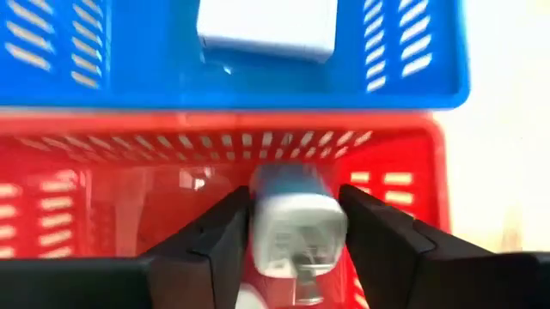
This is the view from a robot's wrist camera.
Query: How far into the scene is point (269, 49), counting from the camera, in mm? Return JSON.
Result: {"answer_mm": 134}
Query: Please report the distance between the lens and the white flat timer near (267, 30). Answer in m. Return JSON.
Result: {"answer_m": 0.127}
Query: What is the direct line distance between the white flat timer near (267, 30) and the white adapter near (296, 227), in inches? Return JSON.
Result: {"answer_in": 3.5}
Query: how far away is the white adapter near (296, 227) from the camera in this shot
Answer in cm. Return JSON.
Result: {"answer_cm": 8.4}
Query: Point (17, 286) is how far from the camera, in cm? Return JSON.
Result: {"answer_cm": 3.5}
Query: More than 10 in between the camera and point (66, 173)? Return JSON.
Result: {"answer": false}
